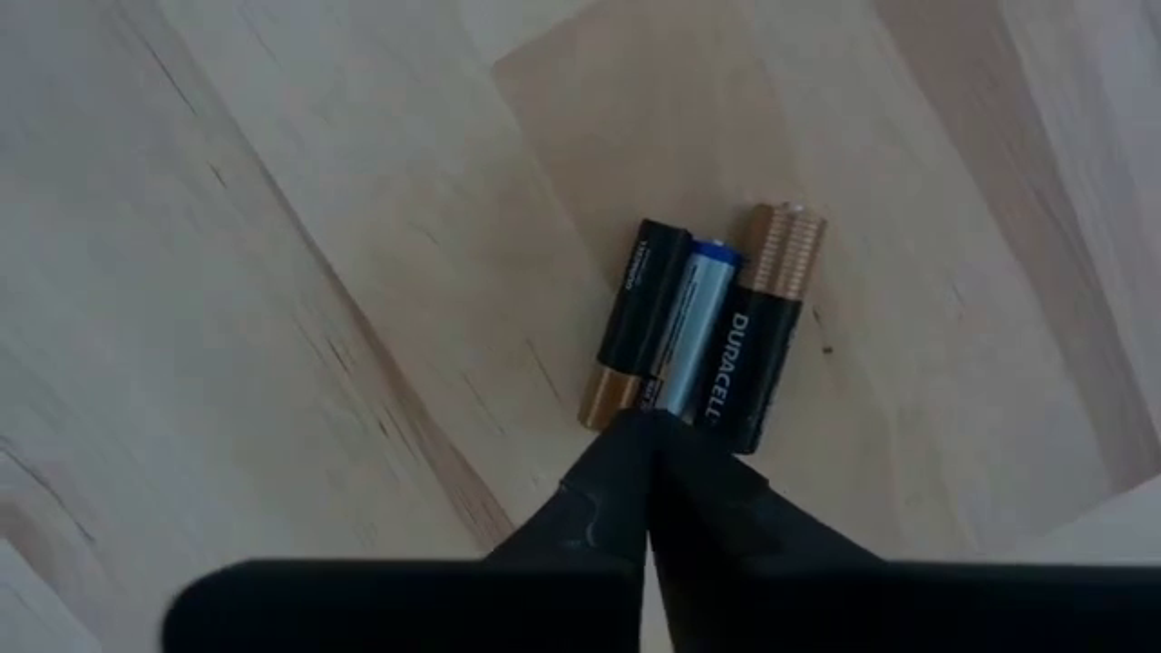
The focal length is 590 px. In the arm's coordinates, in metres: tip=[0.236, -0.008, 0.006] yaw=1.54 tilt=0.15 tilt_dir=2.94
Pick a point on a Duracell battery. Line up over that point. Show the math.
Duracell battery: at (655, 269)
Going straight down, the gripper lands at: (632, 399)
Error right in the picture ≈ 0.003 m
Error up in the picture ≈ 0.029 m
Picture right, in the arm's axes = (cos(yaw), sin(yaw)) = (cos(1.54), sin(1.54)) = (0.031, 1.000)
Picture up, in the arm's axes = (-sin(yaw), cos(yaw)) = (-1.000, 0.031)
Move = error right · picture right + error up · picture up = 0.003 · (0.031, 1.000) + 0.029 · (-1.000, 0.031) = (-0.029, 0.004) m
Target = tip + move = (0.236, -0.008) + (-0.029, 0.004) = (0.207, -0.004) m
Distance to move = √((-0.029)² + 0.004²) = 0.029 m
Lined up before moving (within 0.02 m)? 0.029 ≥ 0.02, so no
